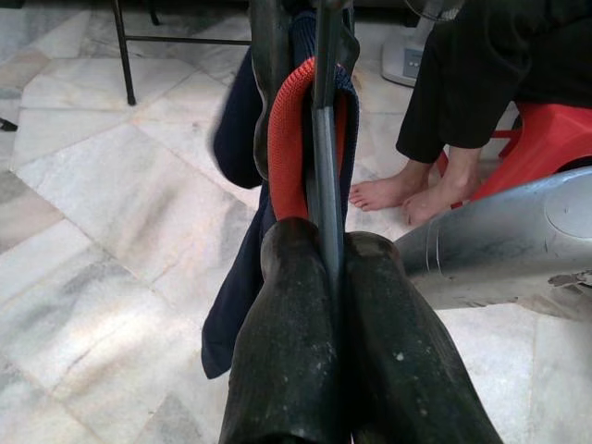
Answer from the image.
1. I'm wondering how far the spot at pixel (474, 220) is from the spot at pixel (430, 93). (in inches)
Around 20 inches.
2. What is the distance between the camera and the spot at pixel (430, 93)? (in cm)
74 centimetres or so.
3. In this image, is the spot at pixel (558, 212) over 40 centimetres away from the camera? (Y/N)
N
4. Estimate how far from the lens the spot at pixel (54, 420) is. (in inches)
28 inches from the camera.
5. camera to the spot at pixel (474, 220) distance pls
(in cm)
I'd estimate 30 centimetres.
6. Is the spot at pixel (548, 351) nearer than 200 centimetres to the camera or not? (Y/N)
Y
